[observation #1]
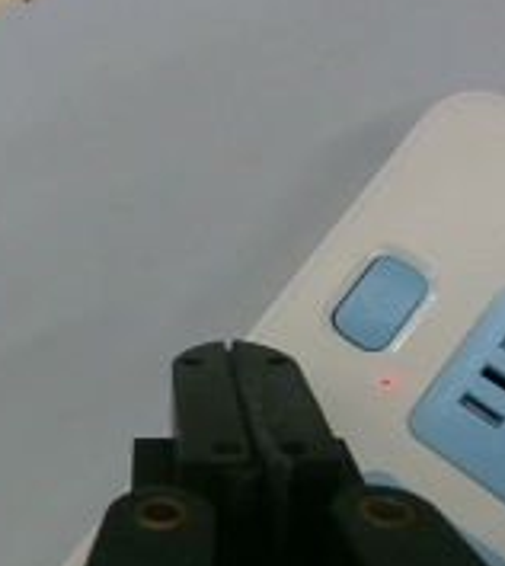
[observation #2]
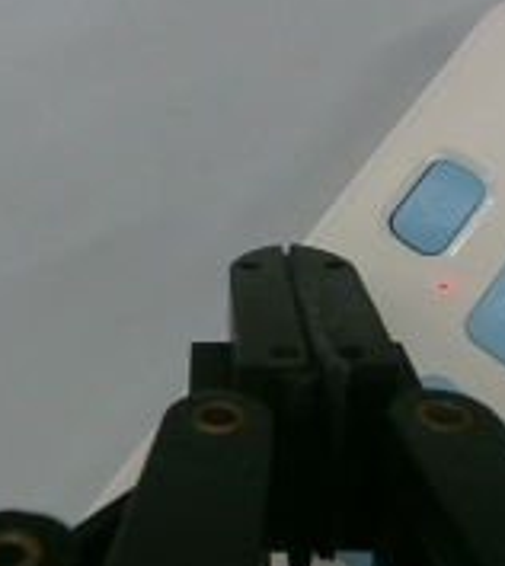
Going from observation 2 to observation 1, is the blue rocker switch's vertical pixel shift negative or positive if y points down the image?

positive

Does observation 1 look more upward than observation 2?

yes

